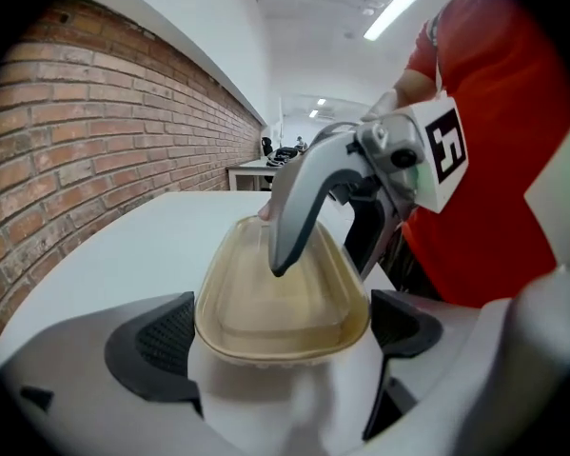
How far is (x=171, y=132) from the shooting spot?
1.795 ft

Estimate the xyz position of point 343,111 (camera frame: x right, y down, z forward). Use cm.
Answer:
(154.4, -310.5, 304.2)

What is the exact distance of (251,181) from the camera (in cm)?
194.0

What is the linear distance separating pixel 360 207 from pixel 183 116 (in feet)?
3.299

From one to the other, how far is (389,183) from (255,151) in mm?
2741

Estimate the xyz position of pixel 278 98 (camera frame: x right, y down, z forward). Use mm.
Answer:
(-158, -2853, 2516)

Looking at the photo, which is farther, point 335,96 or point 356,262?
point 335,96

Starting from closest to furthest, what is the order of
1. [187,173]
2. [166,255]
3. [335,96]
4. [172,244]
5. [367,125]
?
[367,125] < [166,255] < [172,244] < [187,173] < [335,96]

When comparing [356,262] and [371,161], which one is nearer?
[371,161]

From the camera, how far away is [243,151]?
1744mm

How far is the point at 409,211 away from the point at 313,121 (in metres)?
4.711

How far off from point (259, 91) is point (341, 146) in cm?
241.9

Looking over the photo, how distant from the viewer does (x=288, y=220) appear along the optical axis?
11.0 centimetres

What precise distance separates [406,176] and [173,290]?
285 millimetres

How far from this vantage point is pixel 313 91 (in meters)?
2.342

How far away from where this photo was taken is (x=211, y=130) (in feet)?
3.059

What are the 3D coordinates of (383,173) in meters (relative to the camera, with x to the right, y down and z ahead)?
(0.089, -0.049, 0.111)

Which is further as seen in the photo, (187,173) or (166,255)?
(187,173)

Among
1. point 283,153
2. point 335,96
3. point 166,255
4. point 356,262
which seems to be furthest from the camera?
point 335,96

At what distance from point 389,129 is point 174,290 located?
286 millimetres

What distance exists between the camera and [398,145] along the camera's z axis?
9.0 cm

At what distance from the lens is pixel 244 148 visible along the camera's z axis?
178.2 cm

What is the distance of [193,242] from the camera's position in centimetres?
23.4
